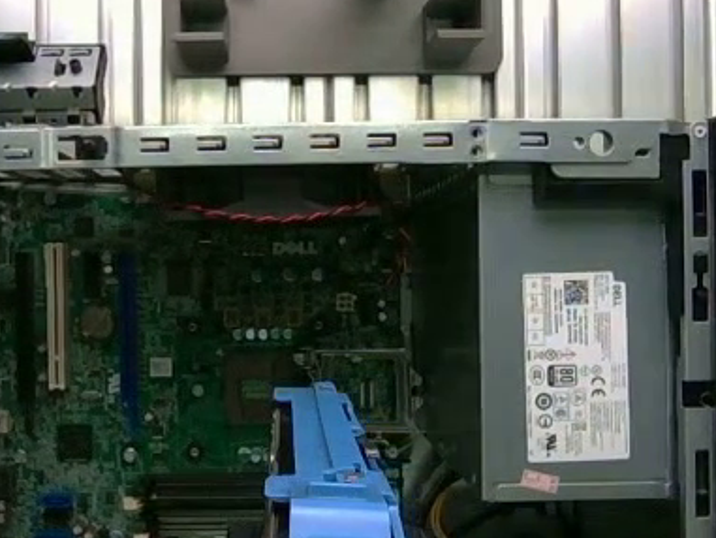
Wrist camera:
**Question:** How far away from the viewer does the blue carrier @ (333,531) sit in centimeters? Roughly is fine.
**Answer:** Around 12 centimeters

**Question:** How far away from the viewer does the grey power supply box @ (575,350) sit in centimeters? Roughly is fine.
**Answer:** Around 32 centimeters

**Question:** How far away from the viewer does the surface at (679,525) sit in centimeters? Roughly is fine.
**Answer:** Around 32 centimeters

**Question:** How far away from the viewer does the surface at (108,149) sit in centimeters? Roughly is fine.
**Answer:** Around 28 centimeters

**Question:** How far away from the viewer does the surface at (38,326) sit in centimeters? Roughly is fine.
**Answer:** Around 42 centimeters

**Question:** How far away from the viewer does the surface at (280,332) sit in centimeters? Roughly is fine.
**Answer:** Around 44 centimeters

